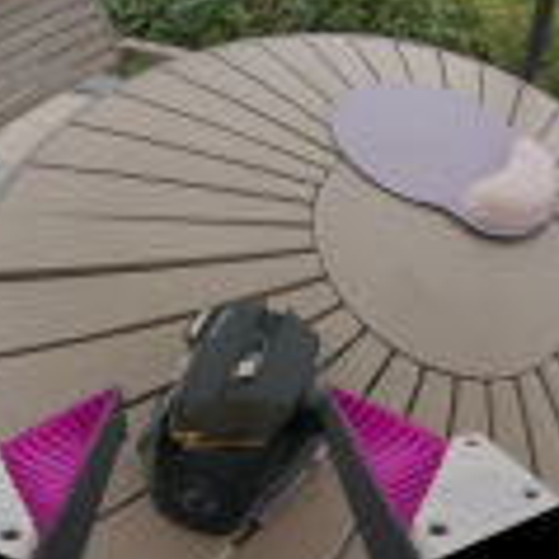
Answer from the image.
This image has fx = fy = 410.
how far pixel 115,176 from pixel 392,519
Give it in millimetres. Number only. 331
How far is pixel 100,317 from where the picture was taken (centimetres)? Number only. 24.6
